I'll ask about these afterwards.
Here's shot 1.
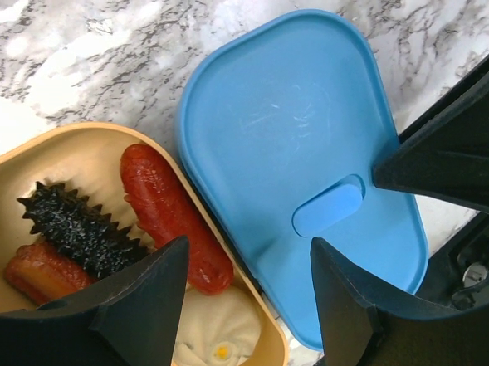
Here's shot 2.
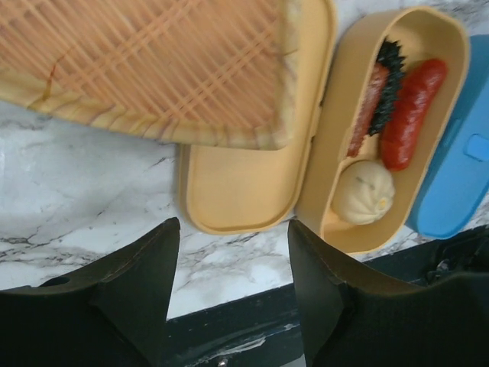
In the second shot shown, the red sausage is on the right.
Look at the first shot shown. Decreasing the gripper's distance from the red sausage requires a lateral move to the left.
